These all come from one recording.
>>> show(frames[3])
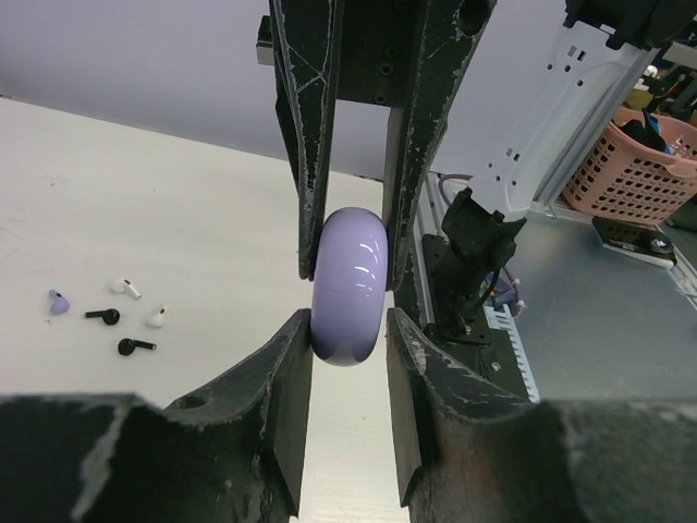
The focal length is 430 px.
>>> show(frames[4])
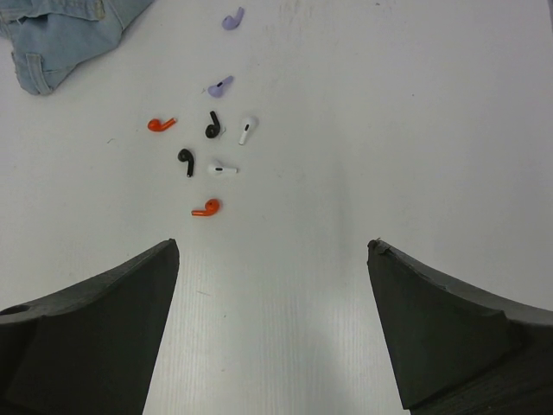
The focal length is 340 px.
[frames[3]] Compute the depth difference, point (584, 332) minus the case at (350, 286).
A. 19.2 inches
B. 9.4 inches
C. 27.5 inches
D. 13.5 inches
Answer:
A.
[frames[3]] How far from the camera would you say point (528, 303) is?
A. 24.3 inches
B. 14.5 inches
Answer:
A.
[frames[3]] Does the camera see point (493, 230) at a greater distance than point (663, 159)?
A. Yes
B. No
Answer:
B.
